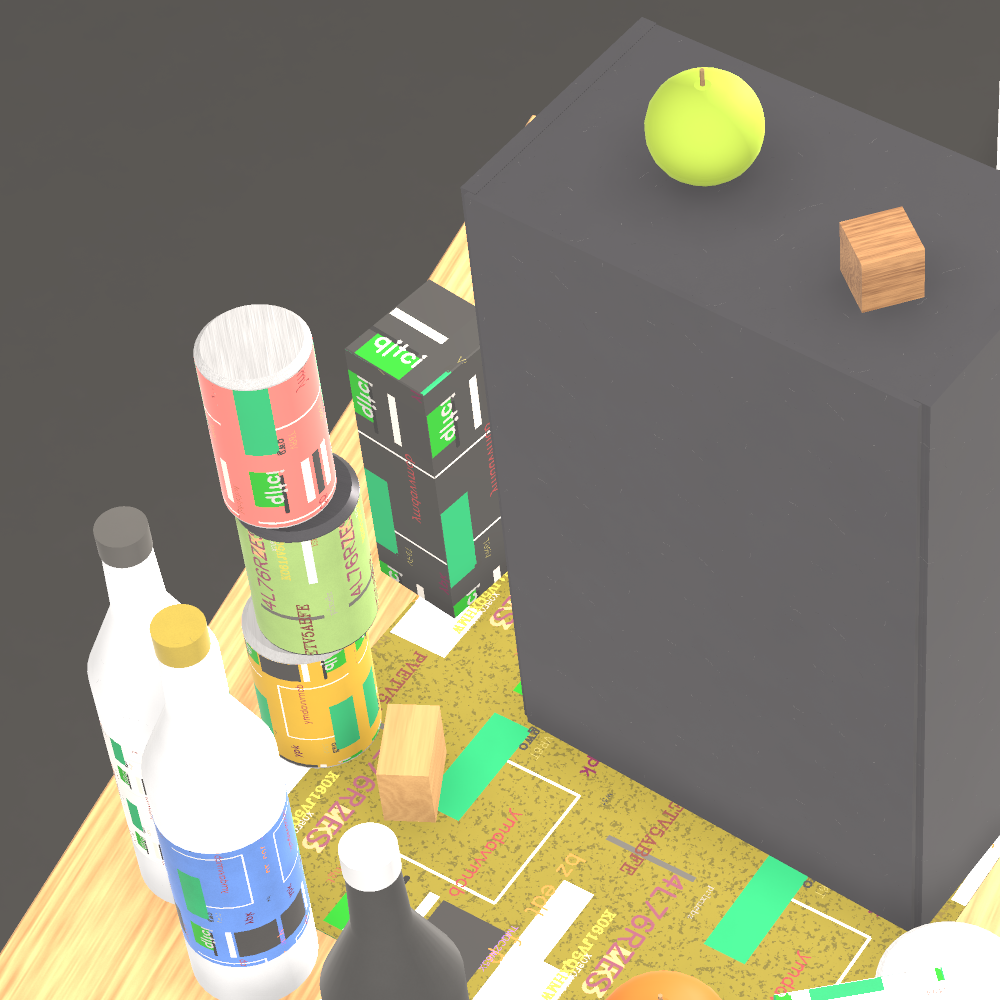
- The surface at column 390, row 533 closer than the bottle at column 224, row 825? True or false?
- False.
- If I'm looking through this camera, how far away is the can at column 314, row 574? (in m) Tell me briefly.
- Somewhere near 1.97 m.
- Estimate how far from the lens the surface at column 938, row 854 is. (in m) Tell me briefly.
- Looks like 1.96 m.
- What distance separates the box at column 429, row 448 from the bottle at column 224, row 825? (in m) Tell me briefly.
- 0.31 m or so.
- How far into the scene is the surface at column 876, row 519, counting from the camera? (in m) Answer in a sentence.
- I'd say 1.75 m.
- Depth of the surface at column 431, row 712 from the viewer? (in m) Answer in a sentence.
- It's roughly 2.07 m from the lens.
